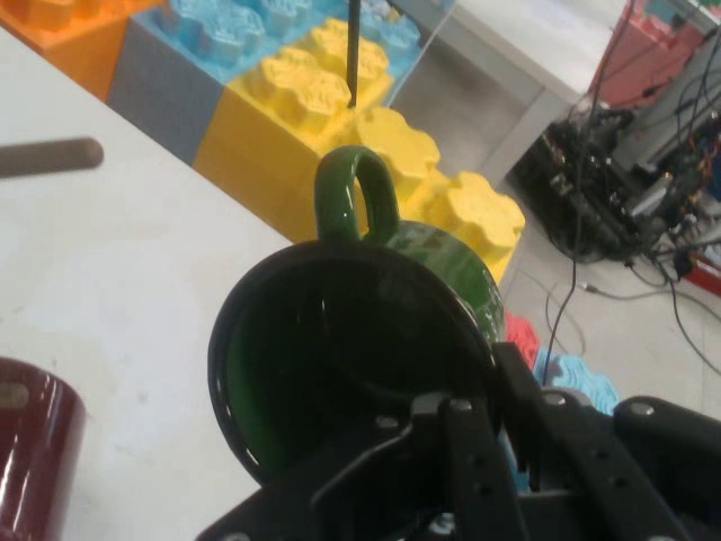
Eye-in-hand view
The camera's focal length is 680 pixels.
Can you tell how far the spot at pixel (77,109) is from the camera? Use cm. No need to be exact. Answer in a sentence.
I'd estimate 60cm.
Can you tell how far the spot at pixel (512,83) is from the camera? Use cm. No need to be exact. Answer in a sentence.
I'd estimate 127cm.
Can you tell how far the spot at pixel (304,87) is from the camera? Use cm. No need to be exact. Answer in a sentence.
I'd estimate 89cm.
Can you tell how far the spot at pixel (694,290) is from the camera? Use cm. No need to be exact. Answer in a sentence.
I'd estimate 225cm.
